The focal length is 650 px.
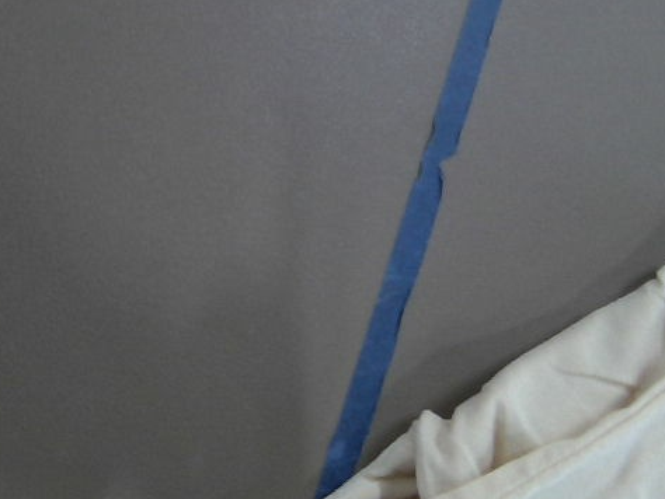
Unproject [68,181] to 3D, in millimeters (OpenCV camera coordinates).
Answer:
(-59, -15, 143)

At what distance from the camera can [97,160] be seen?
14.6 centimetres

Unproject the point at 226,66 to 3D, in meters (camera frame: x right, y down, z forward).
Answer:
(-0.026, -0.044, 0.158)

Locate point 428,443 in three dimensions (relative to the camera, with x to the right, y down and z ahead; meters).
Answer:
(0.025, 0.050, 0.170)

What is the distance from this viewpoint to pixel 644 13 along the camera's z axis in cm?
21.6

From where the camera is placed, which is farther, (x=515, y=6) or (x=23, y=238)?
(x=515, y=6)

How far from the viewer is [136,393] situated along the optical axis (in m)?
0.15

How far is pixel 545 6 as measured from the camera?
19.9cm

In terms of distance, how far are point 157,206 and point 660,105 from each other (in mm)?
166

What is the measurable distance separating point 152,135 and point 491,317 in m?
0.11

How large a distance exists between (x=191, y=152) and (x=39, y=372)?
6.1cm

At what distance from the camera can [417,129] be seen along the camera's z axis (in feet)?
0.59

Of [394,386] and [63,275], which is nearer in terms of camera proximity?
[63,275]

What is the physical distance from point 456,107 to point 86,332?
11.6 cm

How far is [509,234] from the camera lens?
194 millimetres

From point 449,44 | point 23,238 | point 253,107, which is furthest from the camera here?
point 449,44

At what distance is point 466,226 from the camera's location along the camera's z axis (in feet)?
0.61

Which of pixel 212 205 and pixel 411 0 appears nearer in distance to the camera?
pixel 212 205

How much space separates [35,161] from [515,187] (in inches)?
5.12

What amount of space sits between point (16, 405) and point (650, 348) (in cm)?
17.9

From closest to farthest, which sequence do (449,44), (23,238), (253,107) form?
1. (23,238)
2. (253,107)
3. (449,44)

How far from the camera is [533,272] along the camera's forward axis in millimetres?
198

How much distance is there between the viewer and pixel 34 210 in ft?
0.46
